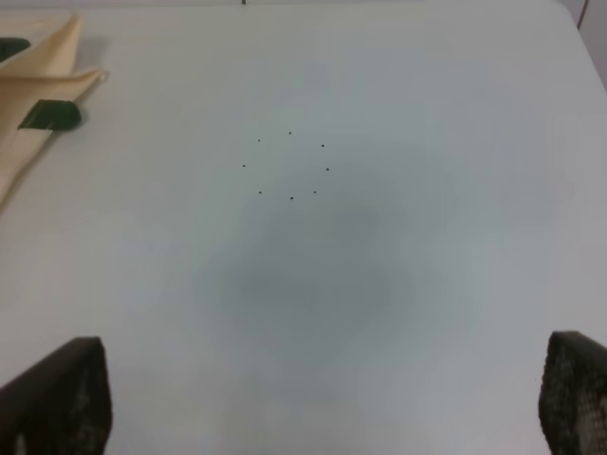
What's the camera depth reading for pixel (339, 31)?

64.3 centimetres

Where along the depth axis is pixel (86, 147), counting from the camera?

54.7 centimetres

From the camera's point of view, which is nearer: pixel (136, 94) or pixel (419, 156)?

Pixel (419, 156)

